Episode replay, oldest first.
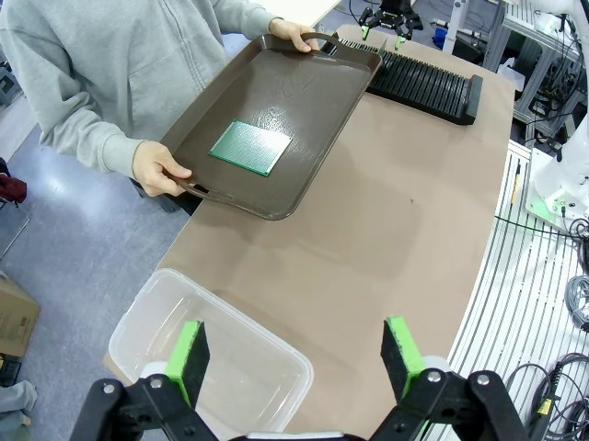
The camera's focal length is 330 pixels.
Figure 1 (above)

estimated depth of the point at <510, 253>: 72.9 cm
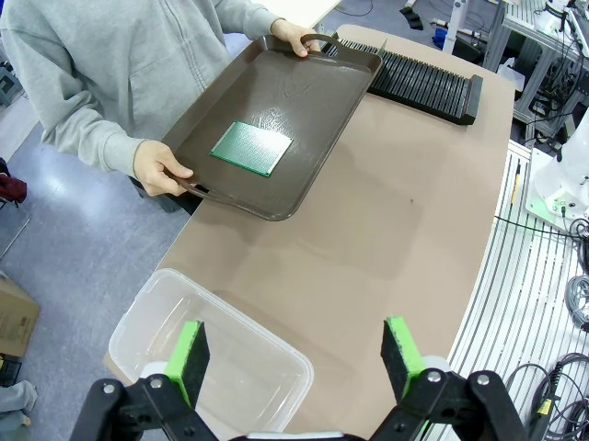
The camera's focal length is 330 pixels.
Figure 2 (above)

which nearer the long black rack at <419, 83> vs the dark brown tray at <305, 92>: the dark brown tray
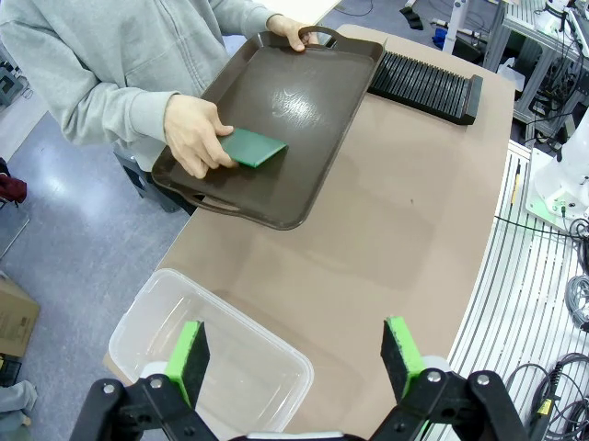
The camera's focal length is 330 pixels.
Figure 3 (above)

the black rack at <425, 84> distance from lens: 78.0 cm
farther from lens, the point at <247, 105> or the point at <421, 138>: the point at <421, 138>
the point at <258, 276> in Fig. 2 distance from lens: 63.0 cm
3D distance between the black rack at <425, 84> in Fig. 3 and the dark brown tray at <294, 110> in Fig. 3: 46.1 cm
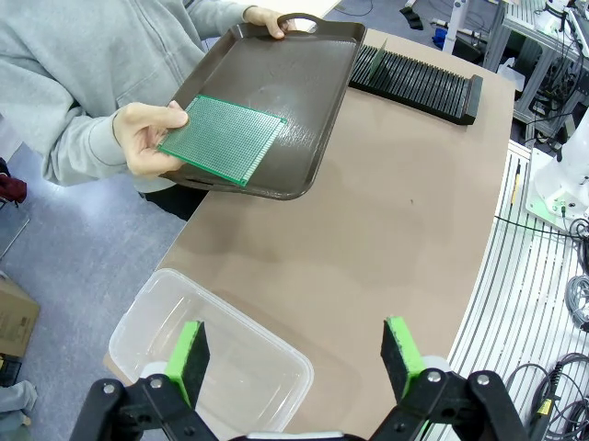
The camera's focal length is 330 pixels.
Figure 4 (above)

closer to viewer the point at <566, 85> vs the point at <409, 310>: the point at <409, 310>
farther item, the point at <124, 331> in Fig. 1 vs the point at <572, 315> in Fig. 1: the point at <572, 315> in Fig. 1
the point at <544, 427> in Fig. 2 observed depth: 49.8 cm
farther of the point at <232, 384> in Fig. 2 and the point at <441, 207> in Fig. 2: the point at <441, 207> in Fig. 2
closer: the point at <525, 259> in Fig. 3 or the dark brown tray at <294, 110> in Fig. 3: the dark brown tray at <294, 110> in Fig. 3
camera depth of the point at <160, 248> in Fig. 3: 160.5 cm
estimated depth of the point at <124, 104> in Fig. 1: 55.9 cm
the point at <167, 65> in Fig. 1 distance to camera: 56.0 cm
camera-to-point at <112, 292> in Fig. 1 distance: 153.1 cm
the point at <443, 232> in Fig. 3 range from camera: 63.4 cm
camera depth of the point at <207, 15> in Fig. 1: 60.0 cm
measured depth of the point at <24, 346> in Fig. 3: 137.8 cm
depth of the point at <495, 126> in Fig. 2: 73.6 cm
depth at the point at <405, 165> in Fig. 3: 70.5 cm
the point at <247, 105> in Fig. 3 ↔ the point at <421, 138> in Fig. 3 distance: 42.0 cm
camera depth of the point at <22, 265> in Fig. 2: 164.0 cm
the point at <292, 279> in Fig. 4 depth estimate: 62.2 cm
